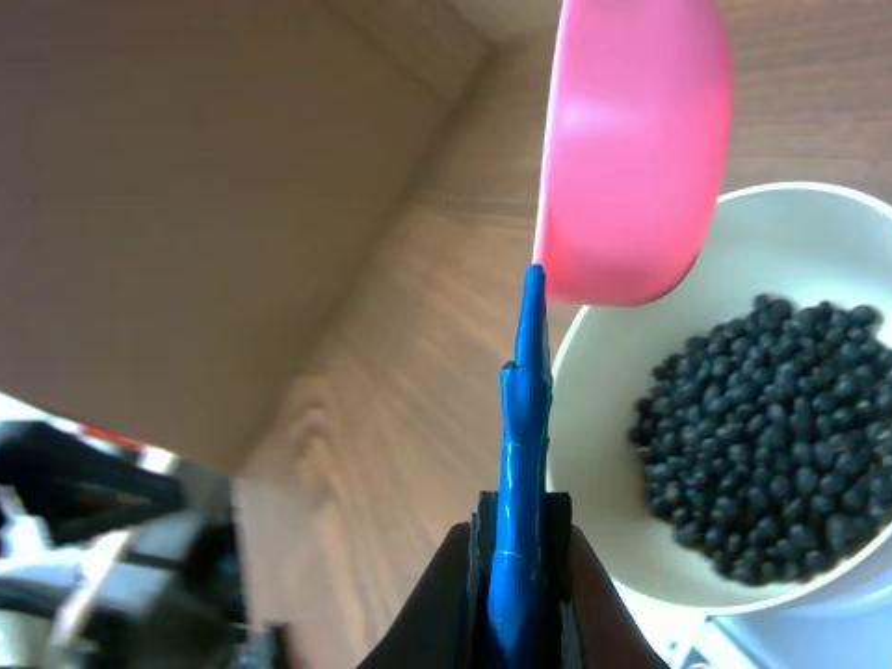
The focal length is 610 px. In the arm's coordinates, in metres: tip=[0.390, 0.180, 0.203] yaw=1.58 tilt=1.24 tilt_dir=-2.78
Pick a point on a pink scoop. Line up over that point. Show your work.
Pink scoop: at (640, 114)
Going straight down, the gripper lands: right of the image
Offset right in the image: about 0.038 m (measured in the arm's xy plane; from this camera angle, the point appears left of the landing spot)
Offset up in the image: about 0.074 m
Image right, in the arm's axes = (cos(yaw), sin(yaw)) = (cos(1.58), sin(1.58)) = (-0.009, 1.000)
Image up, in the arm's axes = (-sin(yaw), cos(yaw)) = (-1.000, -0.009)
Move = offset right * image right + offset up * image up = 0.038 * (-0.009, 1.000) + 0.074 * (-1.000, -0.009) = (-0.074, 0.037) m
Goal = tip + move = (0.390, 0.180) + (-0.074, 0.037) = (0.316, 0.217) m
Distance to move = sqrt((-0.074)^2 + 0.037^2) = 0.083 m
Lined up before the move (within 0.02 m)? 0.083 >= 0.02, so no
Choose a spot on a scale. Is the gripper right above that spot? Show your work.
Scale: at (883, 625)
Going straight down, the gripper lands: right of the image
Offset right in the image: about -0.006 m
Offset up in the image: about 0.020 m
Image right, in the arm's axes = (cos(yaw), sin(yaw)) = (cos(1.58), sin(1.58)) = (-0.009, 1.000)
Image up, in the arm's axes = (-sin(yaw), cos(yaw)) = (-1.000, -0.009)
Move = offset right * image right + offset up * image up = -0.006 * (-0.009, 1.000) + 0.020 * (-1.000, -0.009) = (-0.020, -0.006) m
Goal = tip + move = (0.390, 0.180) + (-0.020, -0.006) = (0.370, 0.174) m
Distance to move = sqrt((-0.020)^2 + (-0.006)^2) = 0.021 m
Lined up (within 0.02 m)? 0.021 >= 0.02, so no
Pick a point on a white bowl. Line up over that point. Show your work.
White bowl: at (813, 242)
Going straight down, the gripper lands: right of the image
Offset right in the image: about 0.031 m (measured in the arm's xy plane; from this camera angle, the point appears left of the landing spot)
Offset up in the image: about 0.150 m
Image right, in the arm's axes = (cos(yaw), sin(yaw)) = (cos(1.58), sin(1.58)) = (-0.009, 1.000)
Image up, in the arm's axes = (-sin(yaw), cos(yaw)) = (-1.000, -0.009)
Move = offset right * image right + offset up * image up = 0.031 * (-0.009, 1.000) + 0.150 * (-1.000, -0.009) = (-0.150, 0.030) m
Goal = tip + move = (0.390, 0.180) + (-0.150, 0.030) = (0.240, 0.210) m
Distance to move = sqrt((-0.150)^2 + 0.030^2) = 0.153 m
Lined up before the move (within 0.02 m)? 0.153 >= 0.02, so no
